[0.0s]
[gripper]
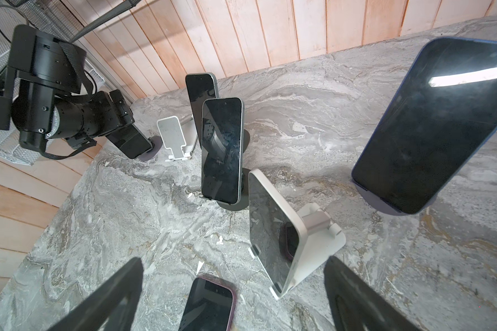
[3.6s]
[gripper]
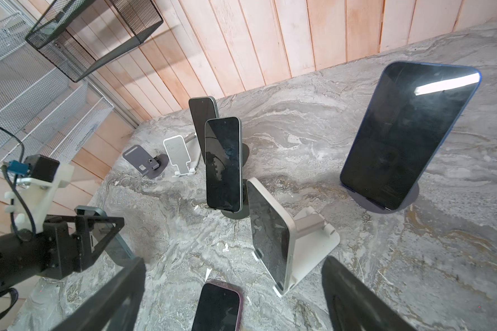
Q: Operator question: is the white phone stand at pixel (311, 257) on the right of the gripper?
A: yes
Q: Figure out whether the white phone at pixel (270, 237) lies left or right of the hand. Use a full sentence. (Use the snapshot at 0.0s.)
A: Relative to the gripper, the white phone at pixel (270, 237) is on the right.
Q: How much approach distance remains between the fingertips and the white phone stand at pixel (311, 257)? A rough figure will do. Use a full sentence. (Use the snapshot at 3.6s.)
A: The gripper's remaining advance to be level with the white phone stand at pixel (311, 257) is 4 inches.
